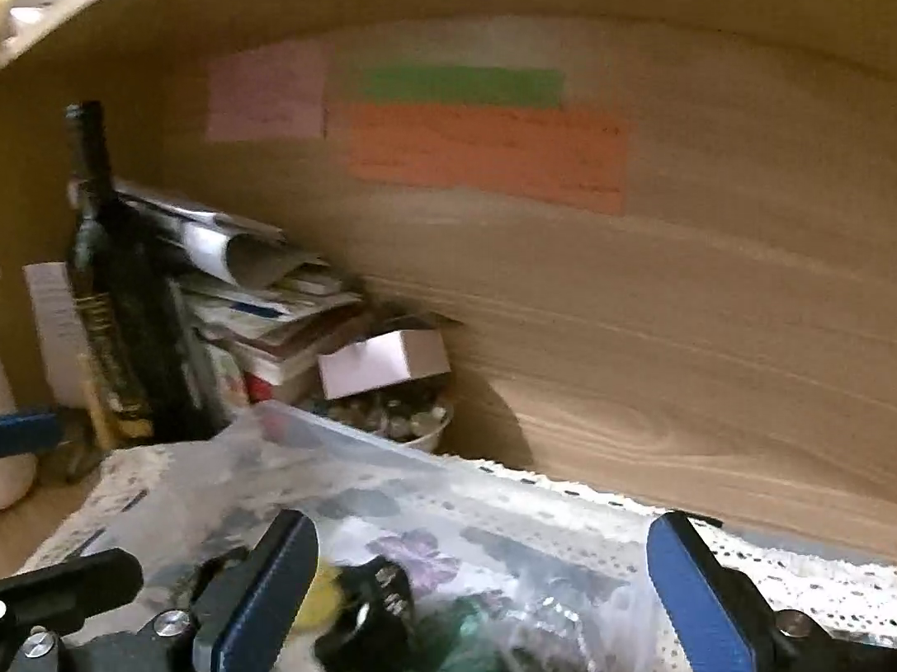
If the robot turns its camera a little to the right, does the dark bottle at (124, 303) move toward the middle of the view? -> no
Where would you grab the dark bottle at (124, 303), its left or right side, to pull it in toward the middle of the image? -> right
